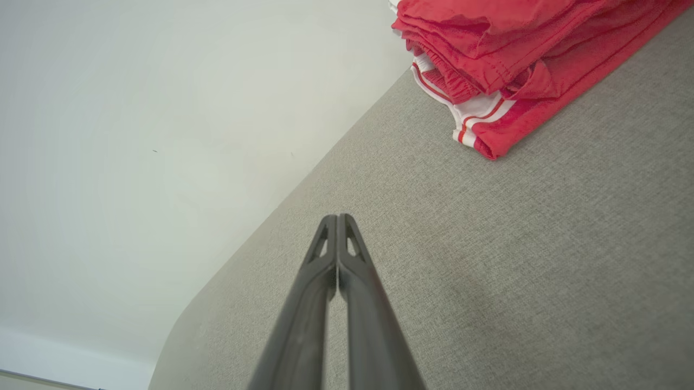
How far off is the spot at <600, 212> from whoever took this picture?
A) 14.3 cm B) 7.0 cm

A) 14.3 cm

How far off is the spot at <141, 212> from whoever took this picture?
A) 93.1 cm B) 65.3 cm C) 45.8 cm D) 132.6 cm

B) 65.3 cm

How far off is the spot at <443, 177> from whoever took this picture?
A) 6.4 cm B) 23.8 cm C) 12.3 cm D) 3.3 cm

B) 23.8 cm

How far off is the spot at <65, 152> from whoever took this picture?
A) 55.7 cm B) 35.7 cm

A) 55.7 cm

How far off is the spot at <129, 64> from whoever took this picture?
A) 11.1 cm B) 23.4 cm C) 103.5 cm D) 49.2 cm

D) 49.2 cm

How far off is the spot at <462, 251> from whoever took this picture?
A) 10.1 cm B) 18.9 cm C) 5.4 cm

B) 18.9 cm

